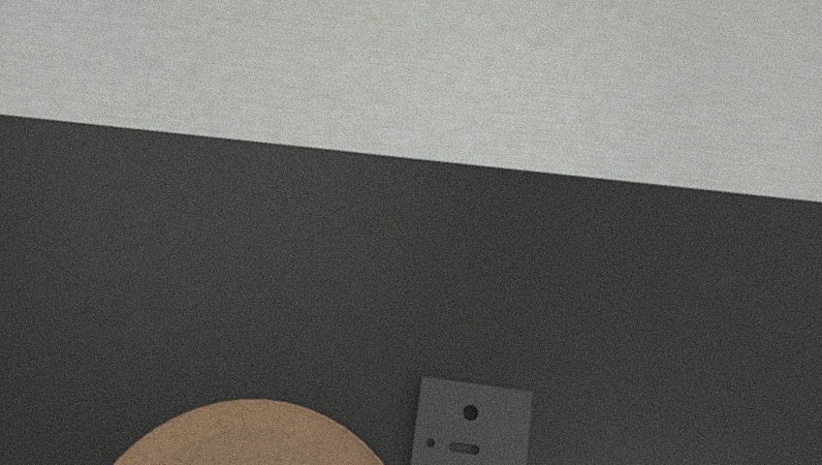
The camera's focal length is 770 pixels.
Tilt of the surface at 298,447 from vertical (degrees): 90
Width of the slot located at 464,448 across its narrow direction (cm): 0.5
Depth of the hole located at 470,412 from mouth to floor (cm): 1.7
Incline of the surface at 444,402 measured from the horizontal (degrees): 0
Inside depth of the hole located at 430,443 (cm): 0.7
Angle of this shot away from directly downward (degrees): 17
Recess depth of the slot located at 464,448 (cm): 0.8
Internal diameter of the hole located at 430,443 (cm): 0.5
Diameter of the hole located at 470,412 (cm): 0.9
